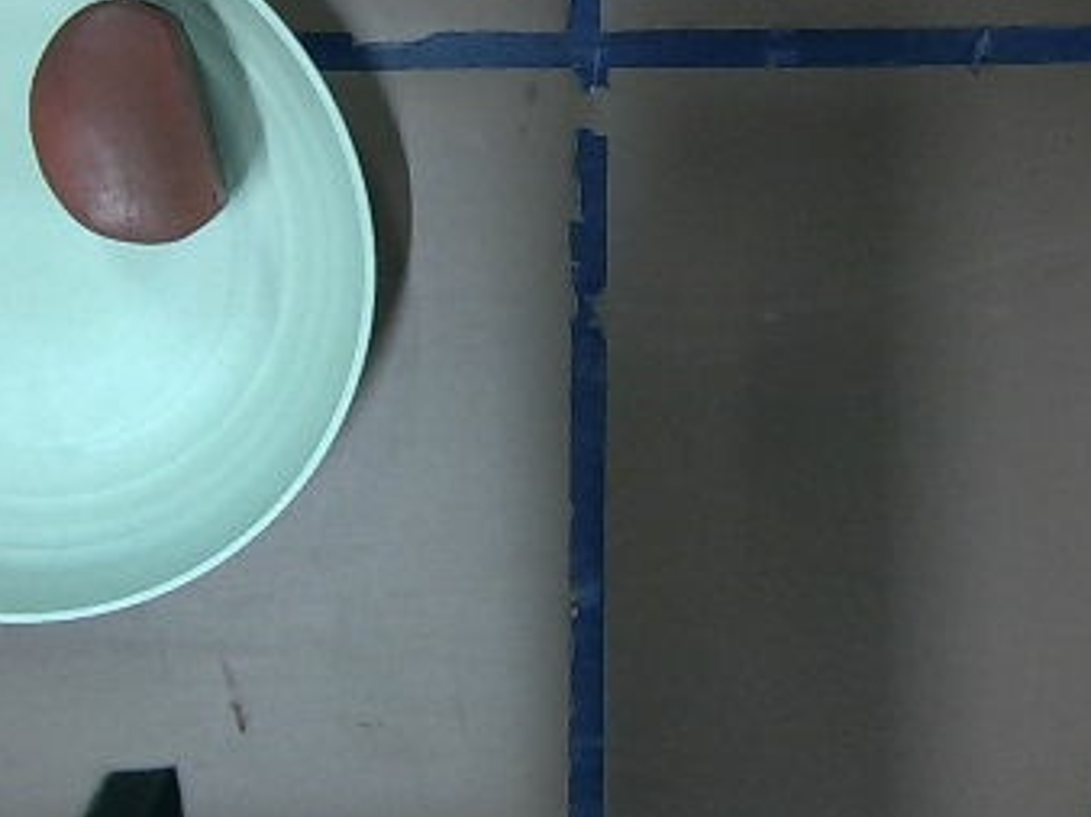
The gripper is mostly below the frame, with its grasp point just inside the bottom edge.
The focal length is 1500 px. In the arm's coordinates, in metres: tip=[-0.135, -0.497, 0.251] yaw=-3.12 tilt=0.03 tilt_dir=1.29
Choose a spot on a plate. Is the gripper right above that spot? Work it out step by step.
Plate: pixel (8, 414)
Where the gripper would land: (575, 339)
Error right in the picture ≈ -0.160 m
Error up in the picture ≈ -0.020 m
Picture right, in the arm's axes = (cos(yaw), sin(yaw)) = (cos(-3.12), sin(-3.12)) = (-1.000, -0.022)
Picture up, in the arm's axes = (-sin(yaw), cos(yaw)) = (0.022, -1.000)
Move = error right * picture right + error up * picture up = -0.160 * (-1.000, -0.022) + (-0.020) * (0.022, -1.000) = (0.160, 0.024) m
New position = tip + move = (-0.135, -0.497) + (0.160, 0.024) = (0.025, -0.473) m
Length of the move = sqrt(0.160^2 + 0.024^2) = 0.162 m
Lined up (within 0.02 m)? 0.162 >= 0.02, so no
